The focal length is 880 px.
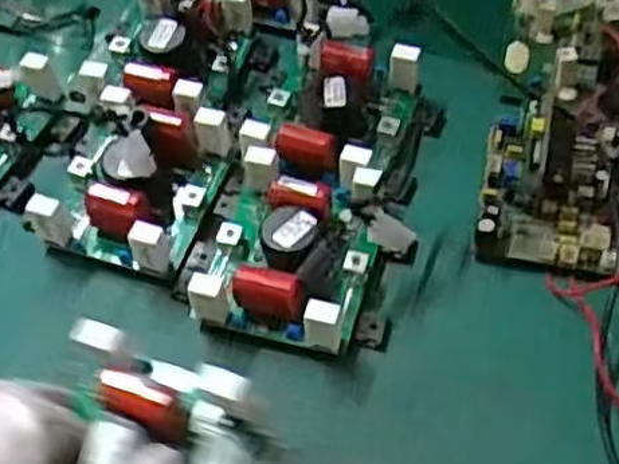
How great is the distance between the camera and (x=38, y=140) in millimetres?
462

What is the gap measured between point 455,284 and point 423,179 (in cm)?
6.4

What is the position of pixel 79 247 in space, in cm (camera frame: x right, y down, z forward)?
(-10.8, 0.7, 41.6)

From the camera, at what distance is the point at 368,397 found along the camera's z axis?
14.66 inches

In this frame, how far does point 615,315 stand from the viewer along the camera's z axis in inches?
15.40

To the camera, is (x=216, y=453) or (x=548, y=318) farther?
(x=548, y=318)

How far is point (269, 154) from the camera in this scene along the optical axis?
1.357 ft

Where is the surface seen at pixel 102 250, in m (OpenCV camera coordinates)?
(-0.097, 0.008, 0.413)

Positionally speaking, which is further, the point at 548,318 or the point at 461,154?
the point at 461,154

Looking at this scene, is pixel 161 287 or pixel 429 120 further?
pixel 429 120

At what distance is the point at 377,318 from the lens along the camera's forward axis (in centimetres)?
39.1

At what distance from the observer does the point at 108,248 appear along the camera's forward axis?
412 millimetres

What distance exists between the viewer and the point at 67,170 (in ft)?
1.428

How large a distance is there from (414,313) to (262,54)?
0.605 feet

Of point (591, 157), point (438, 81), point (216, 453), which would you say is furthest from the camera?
point (438, 81)

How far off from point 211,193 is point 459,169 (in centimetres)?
12.7

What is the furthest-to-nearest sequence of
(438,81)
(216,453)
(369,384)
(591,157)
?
(438,81) > (591,157) > (369,384) > (216,453)

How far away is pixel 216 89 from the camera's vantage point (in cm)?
46.5

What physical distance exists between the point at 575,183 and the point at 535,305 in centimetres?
6.5

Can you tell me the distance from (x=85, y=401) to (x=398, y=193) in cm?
19.4

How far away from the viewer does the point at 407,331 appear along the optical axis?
1.290 feet

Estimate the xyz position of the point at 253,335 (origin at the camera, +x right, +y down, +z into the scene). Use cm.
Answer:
(-2.5, 4.6, 38.8)

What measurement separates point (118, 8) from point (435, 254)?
258 mm
